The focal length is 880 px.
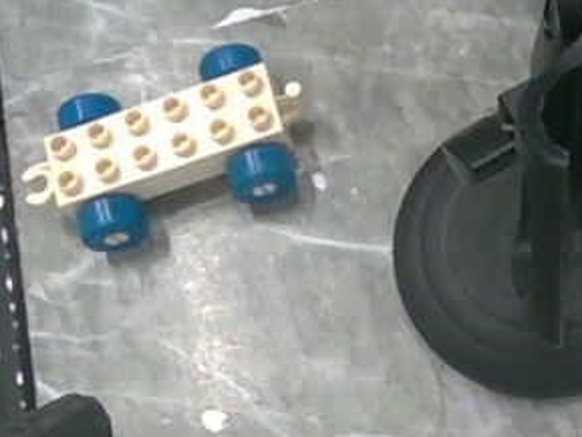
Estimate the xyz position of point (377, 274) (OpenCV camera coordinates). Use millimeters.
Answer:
(35, 23, 351)

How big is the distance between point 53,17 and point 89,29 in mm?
20

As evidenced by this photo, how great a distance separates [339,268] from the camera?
1.165 ft

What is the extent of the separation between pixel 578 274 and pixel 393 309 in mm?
73

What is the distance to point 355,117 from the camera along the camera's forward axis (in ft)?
1.232

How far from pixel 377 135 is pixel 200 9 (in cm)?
10.4

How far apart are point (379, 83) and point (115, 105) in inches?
4.37

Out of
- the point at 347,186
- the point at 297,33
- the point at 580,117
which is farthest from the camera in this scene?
the point at 297,33

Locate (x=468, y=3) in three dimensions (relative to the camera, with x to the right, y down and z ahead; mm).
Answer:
(77, -92, 381)

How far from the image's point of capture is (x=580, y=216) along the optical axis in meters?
0.179

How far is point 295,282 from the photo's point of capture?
358mm

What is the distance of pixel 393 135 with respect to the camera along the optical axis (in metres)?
0.369

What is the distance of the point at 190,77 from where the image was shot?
1.311 ft

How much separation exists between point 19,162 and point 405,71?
0.575 ft

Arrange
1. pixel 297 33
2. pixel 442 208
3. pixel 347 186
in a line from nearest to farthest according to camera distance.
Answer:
pixel 442 208 < pixel 347 186 < pixel 297 33

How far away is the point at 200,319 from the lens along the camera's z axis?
0.362m

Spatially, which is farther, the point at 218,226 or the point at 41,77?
the point at 41,77

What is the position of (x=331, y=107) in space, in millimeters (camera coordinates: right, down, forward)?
(18, -46, 380)

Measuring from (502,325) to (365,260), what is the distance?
63mm

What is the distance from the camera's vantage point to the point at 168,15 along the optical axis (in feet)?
1.355

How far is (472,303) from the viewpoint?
1.072 feet
